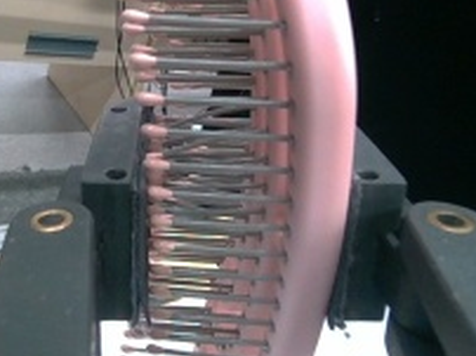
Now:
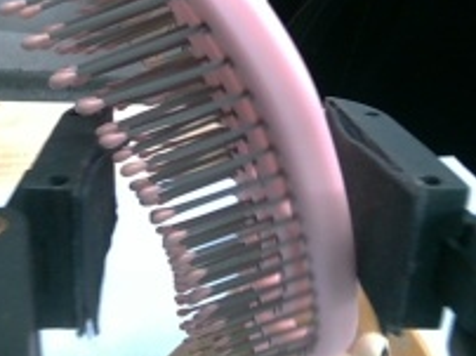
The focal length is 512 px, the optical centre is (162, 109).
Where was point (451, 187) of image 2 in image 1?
on the gripper
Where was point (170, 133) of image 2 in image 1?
moved
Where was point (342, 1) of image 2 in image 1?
hidden
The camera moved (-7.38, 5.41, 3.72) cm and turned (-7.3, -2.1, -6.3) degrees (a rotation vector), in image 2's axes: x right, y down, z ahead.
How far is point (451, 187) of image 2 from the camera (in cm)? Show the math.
In image 1: it moves with the camera, so can't triangulate
Depth by eye ≈ 7.4 cm
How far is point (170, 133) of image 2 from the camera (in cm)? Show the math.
In image 1: it moved, so can't triangulate
Depth by eye ≈ 8.5 cm
